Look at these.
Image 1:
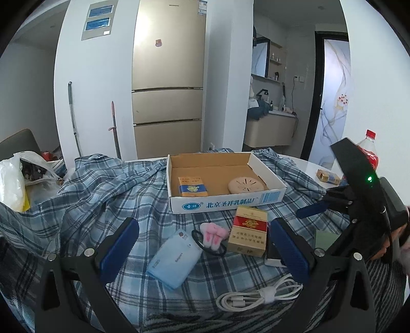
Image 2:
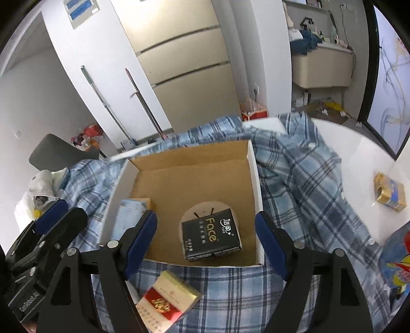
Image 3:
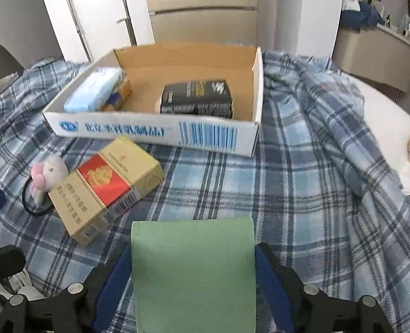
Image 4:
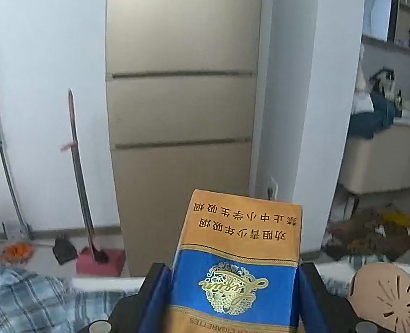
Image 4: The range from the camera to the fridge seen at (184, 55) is 976 millimeters.
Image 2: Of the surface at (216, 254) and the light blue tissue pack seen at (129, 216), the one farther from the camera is the light blue tissue pack seen at (129, 216).
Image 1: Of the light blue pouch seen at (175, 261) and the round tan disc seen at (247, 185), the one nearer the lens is the light blue pouch.
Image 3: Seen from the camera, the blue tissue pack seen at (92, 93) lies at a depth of 204 millimeters.
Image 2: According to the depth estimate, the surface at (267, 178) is 237 millimeters from the camera.
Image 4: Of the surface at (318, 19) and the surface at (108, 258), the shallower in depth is the surface at (318, 19).
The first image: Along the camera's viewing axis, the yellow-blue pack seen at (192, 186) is 324 millimeters out.
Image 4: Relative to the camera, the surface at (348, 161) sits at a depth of 1427 millimeters.
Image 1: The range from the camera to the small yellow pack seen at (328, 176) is 406 millimeters.
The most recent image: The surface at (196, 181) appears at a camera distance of 1166 millimeters.
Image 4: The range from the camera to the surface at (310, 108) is 1229 millimeters.
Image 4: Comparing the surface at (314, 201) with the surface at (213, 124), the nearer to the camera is the surface at (213, 124).
